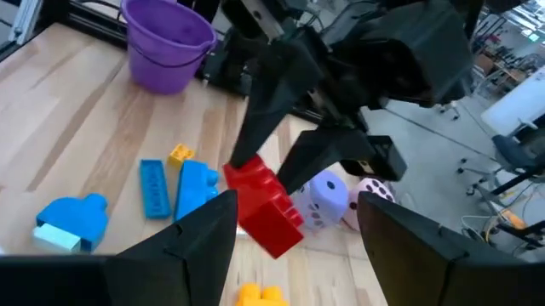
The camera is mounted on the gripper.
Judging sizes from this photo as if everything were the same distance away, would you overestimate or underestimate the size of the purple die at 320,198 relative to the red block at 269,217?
Underestimate.
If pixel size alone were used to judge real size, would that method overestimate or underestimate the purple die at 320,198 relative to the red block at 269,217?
Underestimate.
